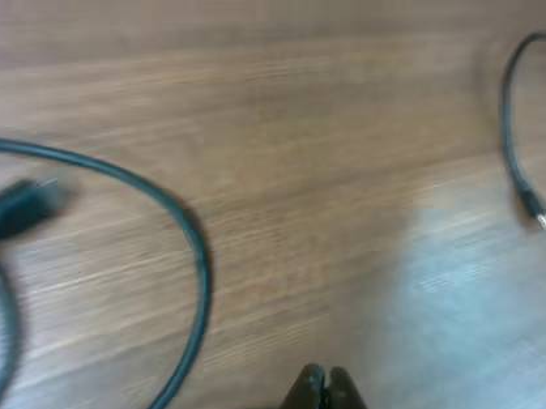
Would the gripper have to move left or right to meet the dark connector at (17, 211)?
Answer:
Horizontally, the dark connector at (17, 211) is offset from the gripper to the left.
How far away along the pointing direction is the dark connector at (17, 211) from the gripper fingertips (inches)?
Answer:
Ignoring sideways offset, the dark connector at (17, 211) is ahead of the fingertips along the gripper's pointing direction by 4.2 inches.
